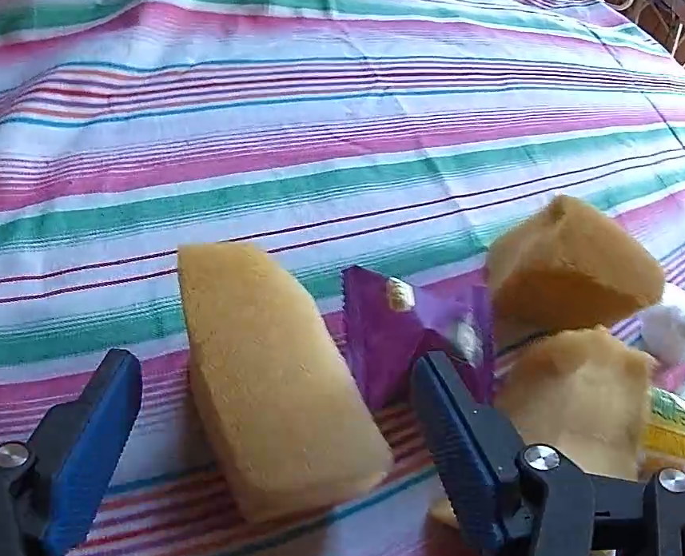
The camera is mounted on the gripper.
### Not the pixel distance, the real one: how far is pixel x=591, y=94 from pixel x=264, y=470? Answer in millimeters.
393 mm

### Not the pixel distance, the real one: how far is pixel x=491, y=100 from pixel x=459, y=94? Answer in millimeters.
26 mm

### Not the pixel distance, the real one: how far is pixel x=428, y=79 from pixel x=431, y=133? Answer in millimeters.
50 mm

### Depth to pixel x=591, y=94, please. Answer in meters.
0.356 m

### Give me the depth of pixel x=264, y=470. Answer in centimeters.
9.8 cm

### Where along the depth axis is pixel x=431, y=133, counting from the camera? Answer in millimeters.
255 mm

